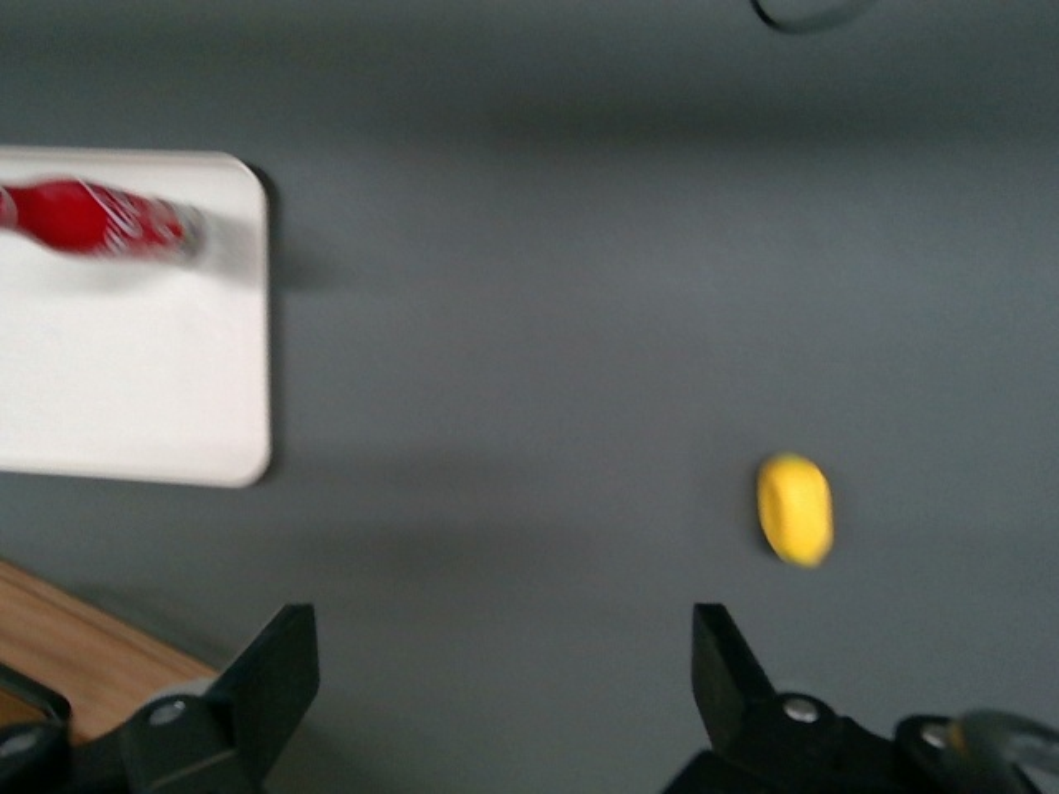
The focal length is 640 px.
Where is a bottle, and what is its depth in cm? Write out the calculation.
Position in the image: (75, 215)
Opposite edges: (95, 256), (103, 185)
Apparent size = √((103 - 95)² + (256 - 185)²) = 71 px
Real size ≈ 4.8 cm
Distance from the camera = focal length × real size / apparent size = 640 × 4.8 / 71 = 43.3 cm
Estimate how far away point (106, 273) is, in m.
0.511
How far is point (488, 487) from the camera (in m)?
0.521
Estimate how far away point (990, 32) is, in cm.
45.6
